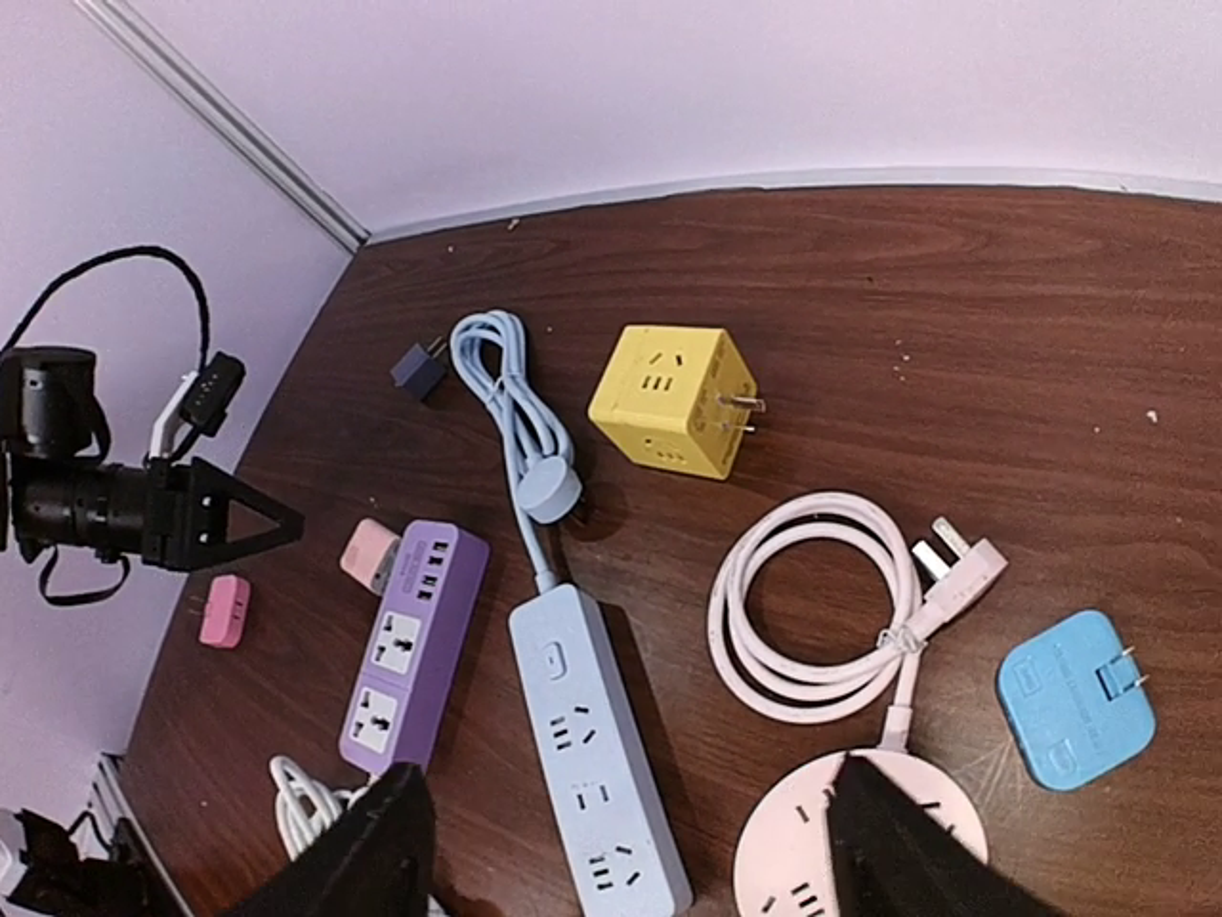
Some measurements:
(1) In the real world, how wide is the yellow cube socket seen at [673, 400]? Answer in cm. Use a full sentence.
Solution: For the yellow cube socket seen at [673, 400], the width is 8.1 centimeters.
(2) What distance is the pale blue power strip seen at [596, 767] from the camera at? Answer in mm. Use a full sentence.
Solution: The pale blue power strip seen at [596, 767] has a depth from the camera of 271 millimeters.
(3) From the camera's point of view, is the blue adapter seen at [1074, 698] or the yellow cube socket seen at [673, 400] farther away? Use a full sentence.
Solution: Between the blue adapter seen at [1074, 698] and the yellow cube socket seen at [673, 400], the one that lies farther from the camera is the yellow cube socket.
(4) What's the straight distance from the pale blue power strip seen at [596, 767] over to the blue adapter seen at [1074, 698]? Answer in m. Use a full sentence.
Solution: In the real scene, the pale blue power strip seen at [596, 767] and the blue adapter seen at [1074, 698] are separated by 0.208 meters, point to point.
